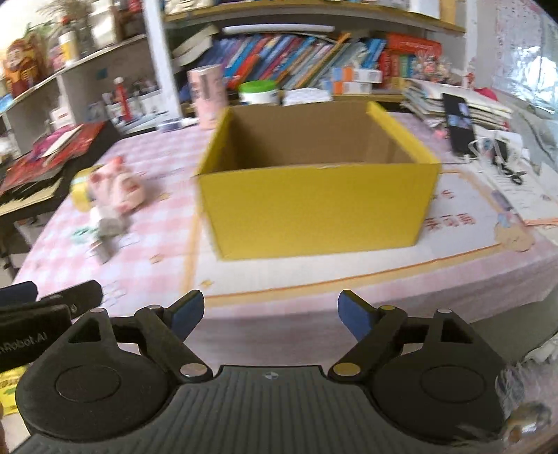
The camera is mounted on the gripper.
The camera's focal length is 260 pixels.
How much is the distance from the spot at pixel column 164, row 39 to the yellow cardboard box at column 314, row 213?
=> 25.5 in.
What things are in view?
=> box, books, papers, pink toy, table
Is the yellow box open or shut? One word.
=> open
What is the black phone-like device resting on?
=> a stack of papers
